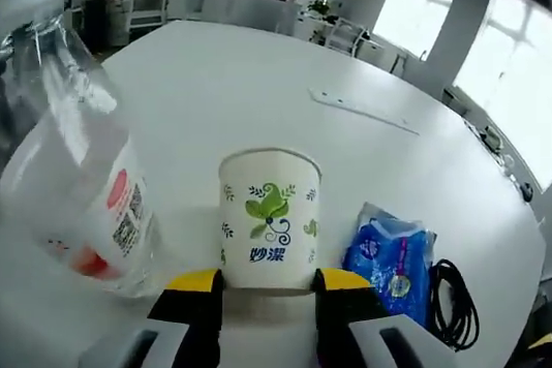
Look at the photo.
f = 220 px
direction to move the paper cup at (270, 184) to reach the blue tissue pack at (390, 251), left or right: right
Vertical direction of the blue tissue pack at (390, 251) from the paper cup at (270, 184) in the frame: down
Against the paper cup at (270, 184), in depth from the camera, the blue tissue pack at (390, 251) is farther.
